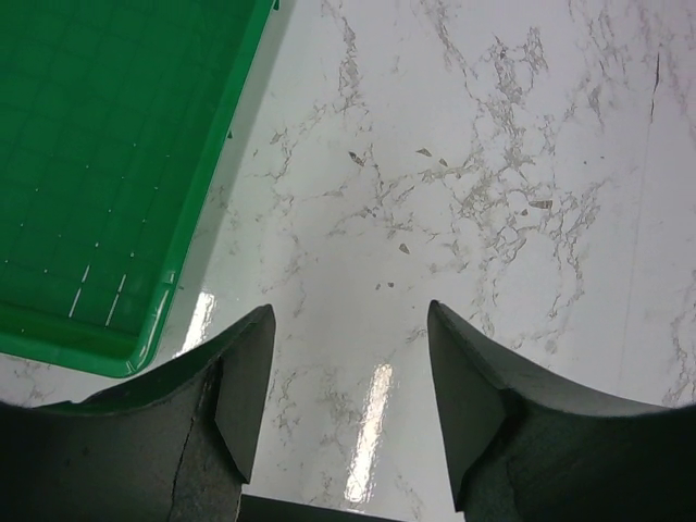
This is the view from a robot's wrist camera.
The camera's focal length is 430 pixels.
nearer the camera? the spot at (67, 334) or the spot at (570, 188)

The spot at (67, 334) is closest.

nearer the camera? the spot at (381, 52) or the spot at (601, 19)

The spot at (381, 52) is closest.

nearer the camera? the spot at (564, 52) or the spot at (273, 29)

The spot at (273, 29) is closest.

So how far is the spot at (570, 188) from the spot at (601, 19)?

About 20.2 cm apart.

Depth estimate for the spot at (378, 270), please.

About 36.2 cm.

